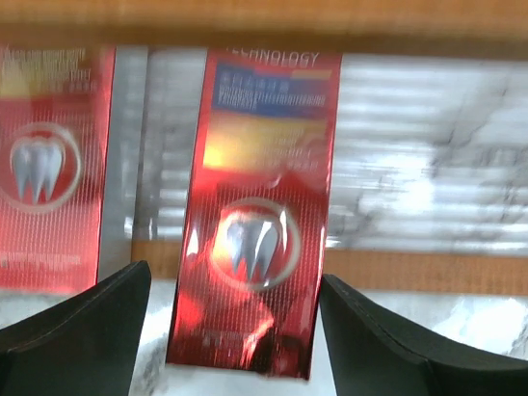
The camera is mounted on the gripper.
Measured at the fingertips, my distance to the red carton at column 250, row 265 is 1.3 cm.
